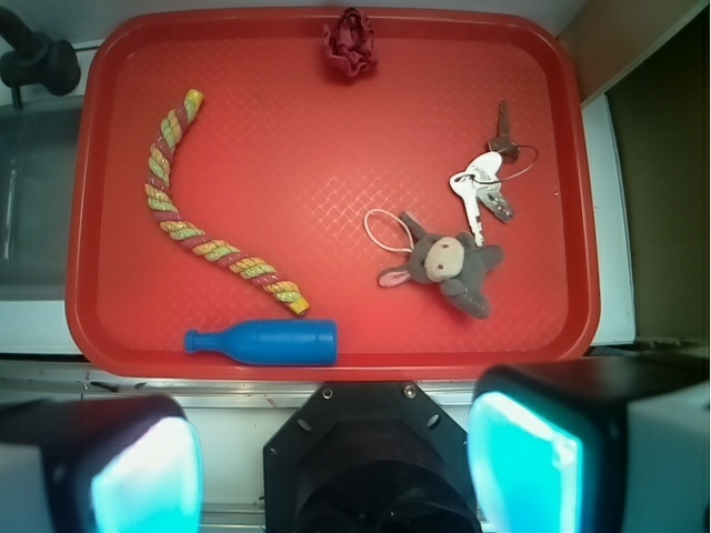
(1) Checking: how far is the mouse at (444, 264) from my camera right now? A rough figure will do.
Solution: 26 centimetres
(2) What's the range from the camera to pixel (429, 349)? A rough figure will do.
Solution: 28 centimetres
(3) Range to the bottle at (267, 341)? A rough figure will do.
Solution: 25 centimetres
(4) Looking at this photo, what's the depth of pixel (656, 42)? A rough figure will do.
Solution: 22 centimetres
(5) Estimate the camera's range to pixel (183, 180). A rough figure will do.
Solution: 29 centimetres
